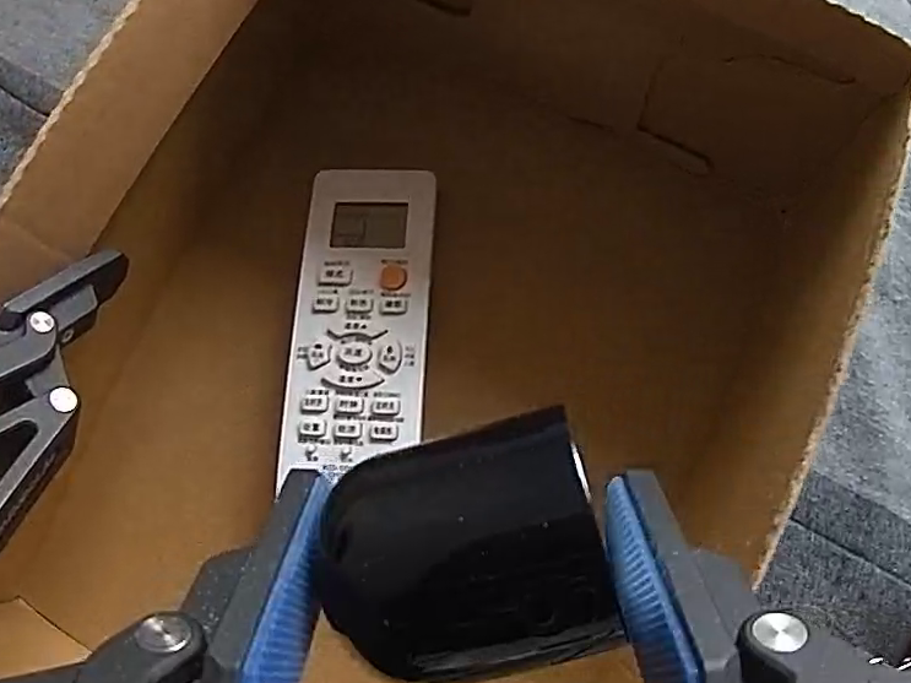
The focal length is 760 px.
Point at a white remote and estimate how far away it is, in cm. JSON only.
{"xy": [353, 397], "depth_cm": 24.5}
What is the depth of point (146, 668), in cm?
6.7
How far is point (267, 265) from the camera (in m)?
0.28
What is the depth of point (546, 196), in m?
0.29
